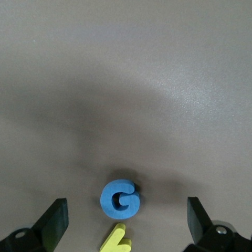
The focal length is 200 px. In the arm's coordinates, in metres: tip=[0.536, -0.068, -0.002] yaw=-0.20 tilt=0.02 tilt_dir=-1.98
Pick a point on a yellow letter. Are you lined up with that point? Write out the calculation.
Yellow letter: at (116, 239)
Spot straight below the gripper: (128, 200)
Offset right in the image ≈ -0.010 m
Offset up in the image ≈ -0.033 m
Image right, in the arm's axes = (cos(yaw), sin(yaw)) = (cos(-0.20), sin(-0.20)) = (0.980, -0.199)
Image up, in the arm's axes = (-sin(yaw), cos(yaw)) = (0.199, 0.980)
Move = offset right × image right + offset up × image up = -0.010 × (0.980, -0.199) + (-0.033) × (0.199, 0.980) = (-0.016, -0.030) m
Goal = tip + move = (0.536, -0.068) + (-0.016, -0.030) = (0.520, -0.098) m
Length of the move = √((-0.016)² + (-0.030)²) = 0.034 m
Lined up (within 0.02 m)? 0.034 ≥ 0.02, so no
